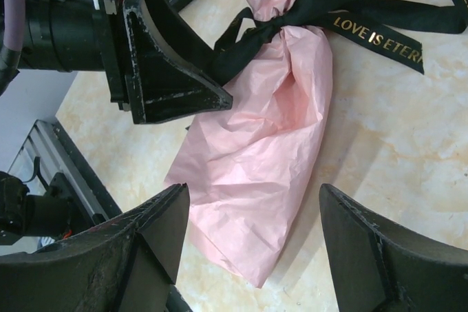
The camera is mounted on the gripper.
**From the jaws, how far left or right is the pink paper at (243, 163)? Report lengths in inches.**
Left: 0.4 in.

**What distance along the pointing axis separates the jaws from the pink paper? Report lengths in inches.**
3.3 in.

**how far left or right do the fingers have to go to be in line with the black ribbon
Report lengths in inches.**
Right: 2.9 in.

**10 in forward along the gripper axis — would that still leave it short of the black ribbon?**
No.

